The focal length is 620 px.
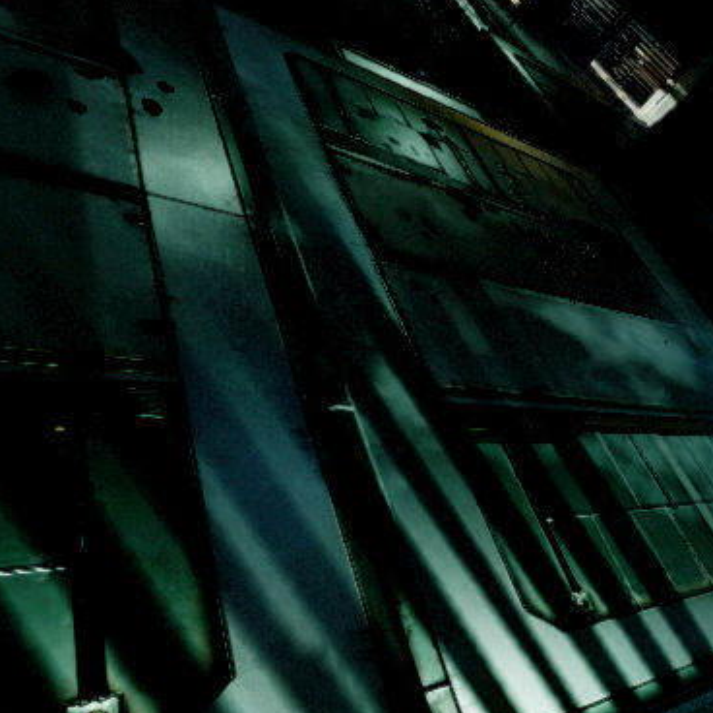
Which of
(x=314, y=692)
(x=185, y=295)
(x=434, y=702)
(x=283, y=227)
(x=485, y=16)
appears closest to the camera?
(x=314, y=692)

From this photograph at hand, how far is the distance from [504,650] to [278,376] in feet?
3.18

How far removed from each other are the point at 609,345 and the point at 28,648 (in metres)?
2.88

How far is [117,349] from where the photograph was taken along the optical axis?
5.12 ft

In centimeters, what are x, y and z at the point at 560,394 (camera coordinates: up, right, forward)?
(-16, 86, 262)

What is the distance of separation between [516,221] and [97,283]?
2578 mm

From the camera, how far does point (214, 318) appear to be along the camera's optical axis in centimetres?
183

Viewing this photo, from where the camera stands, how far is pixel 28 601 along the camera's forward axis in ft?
3.68

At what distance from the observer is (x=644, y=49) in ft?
29.7

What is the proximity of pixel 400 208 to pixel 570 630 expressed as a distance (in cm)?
190

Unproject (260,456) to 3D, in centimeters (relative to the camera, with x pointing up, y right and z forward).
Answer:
(-26, -25, 160)

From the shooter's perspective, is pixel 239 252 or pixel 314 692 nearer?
pixel 314 692

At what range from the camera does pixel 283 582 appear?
4.65 ft

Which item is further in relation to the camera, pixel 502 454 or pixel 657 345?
pixel 657 345

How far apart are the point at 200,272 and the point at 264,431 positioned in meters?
0.58

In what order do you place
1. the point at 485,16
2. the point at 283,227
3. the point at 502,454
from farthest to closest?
the point at 485,16 > the point at 283,227 > the point at 502,454

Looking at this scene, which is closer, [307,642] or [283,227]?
[307,642]

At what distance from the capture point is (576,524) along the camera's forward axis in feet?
7.01

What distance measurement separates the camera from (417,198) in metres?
3.07

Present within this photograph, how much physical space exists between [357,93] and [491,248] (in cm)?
122

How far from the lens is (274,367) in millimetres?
1834

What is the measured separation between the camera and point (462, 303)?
265 cm

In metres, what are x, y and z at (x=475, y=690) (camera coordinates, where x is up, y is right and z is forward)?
(-0.82, 0.29, 1.51)
